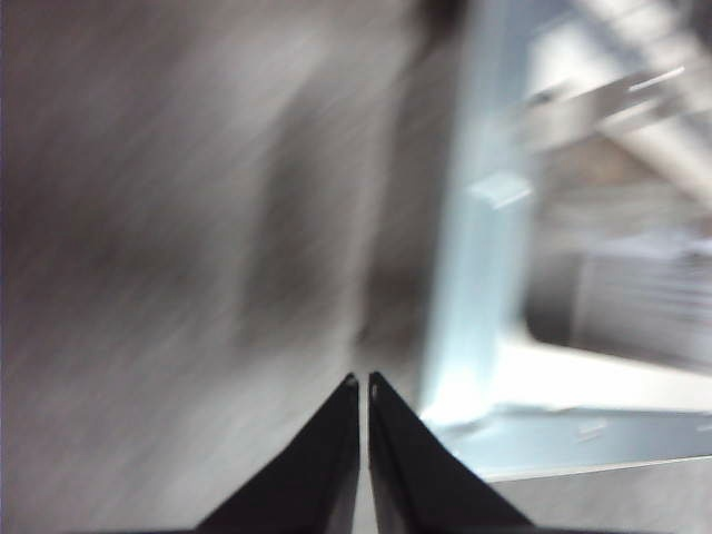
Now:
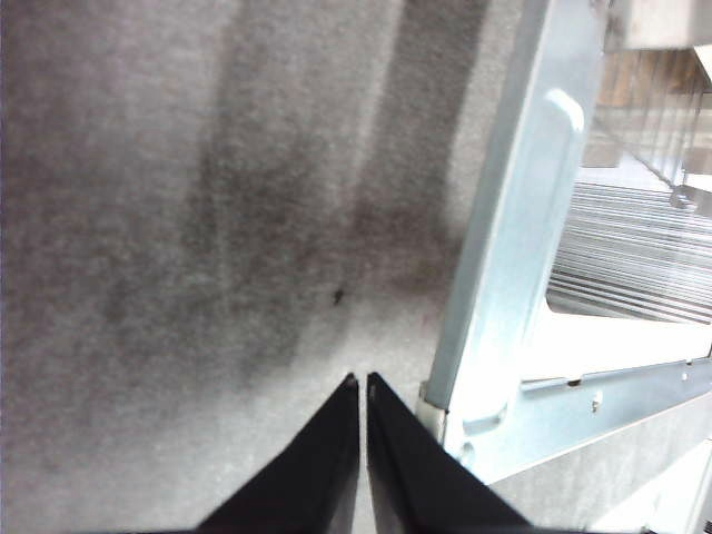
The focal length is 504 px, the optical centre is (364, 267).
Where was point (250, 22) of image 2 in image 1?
[280, 154]
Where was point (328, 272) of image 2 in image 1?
[344, 322]
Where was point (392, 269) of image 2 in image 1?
[397, 322]
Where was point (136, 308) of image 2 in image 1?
[205, 344]
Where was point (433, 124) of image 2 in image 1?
[421, 210]
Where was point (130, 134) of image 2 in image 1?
[204, 227]
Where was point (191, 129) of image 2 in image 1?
[242, 223]
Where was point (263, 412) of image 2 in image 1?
hidden
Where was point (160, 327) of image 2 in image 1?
[221, 359]
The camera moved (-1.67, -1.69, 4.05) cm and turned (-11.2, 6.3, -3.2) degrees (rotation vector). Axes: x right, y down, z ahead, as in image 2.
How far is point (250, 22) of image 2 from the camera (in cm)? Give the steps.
In image 1: (280, 154)
Lens distortion: small
Without the rotation = (280, 154) rotated by (11.2, -6.3, 3.2) degrees = (224, 33)
Disparity in x = 224 - 250 = -26 px
Pixels from centre = 224 - 364 = -140 px
Depth = (focal length × move right - pixels from centre × move ahead) / disparity = (504 × (-1.67) - (-140) × 4.05) / (-26) = (-841.68 - (-567)) / (-26) = -274.68 / (-26) = 10.6 cm
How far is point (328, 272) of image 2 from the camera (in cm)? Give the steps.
In image 1: (344, 322)
Lens distortion: small
Without the rotation = (344, 322) rotated by (11.2, -6.3, 3.2) degrees = (288, 220)
Disparity in y = 220 - 272 = -52 px
Pixels from centre = 220 - 267 = -47 px
Depth = (focal length × move down - pixels from centre × move ahead) / disparity = (504 × (-1.69) - (-47) × 4.05) / (-52) = (-851.76 - (-190.35)) / (-52) = -661.41 / (-52) = 12.7 cm
